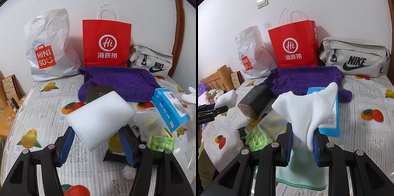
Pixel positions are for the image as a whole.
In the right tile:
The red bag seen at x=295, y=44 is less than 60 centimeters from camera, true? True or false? true
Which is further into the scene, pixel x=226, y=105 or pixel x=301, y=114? pixel x=226, y=105
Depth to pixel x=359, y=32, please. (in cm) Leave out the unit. 37
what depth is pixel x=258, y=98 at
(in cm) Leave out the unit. 33
